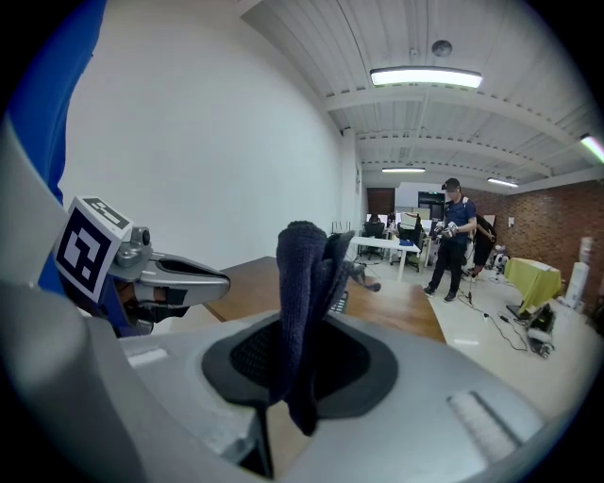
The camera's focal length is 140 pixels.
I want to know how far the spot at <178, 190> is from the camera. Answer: Approximately 0.52 m.
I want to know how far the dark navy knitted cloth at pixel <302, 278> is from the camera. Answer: Approximately 0.07 m.
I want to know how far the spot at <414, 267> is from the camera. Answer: Approximately 2.64 m.
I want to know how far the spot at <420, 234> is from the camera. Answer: Approximately 2.25 m.
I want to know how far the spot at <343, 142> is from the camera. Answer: Approximately 2.33 m.
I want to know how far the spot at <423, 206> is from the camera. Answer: Approximately 3.97 m.
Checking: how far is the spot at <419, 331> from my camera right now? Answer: About 0.32 m.
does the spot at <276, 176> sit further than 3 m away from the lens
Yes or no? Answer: No.
